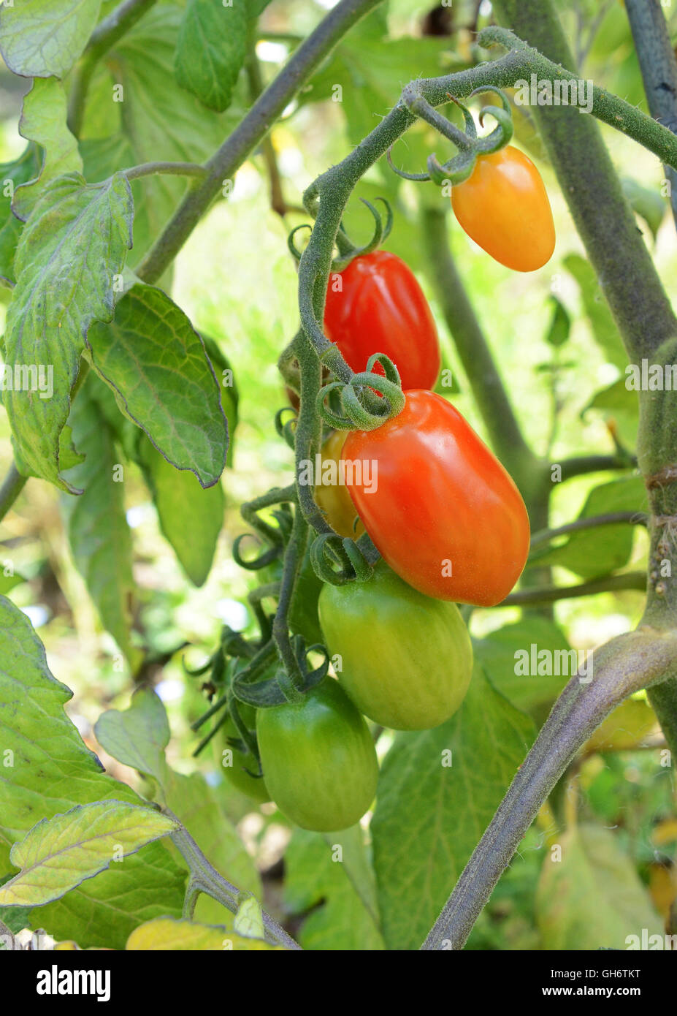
The distance from the camera to the green leaf at (101, 520) is 19.2 inches.
From one end to the other, the ripe red tomato at (440, 503) is roughly 1.9 inches.
To grasp the ripe red tomato at (440, 503), the gripper must open about 1.3 inches.
The span of the unripe green tomato at (398, 650) from edge to edge is 1.3 inches.
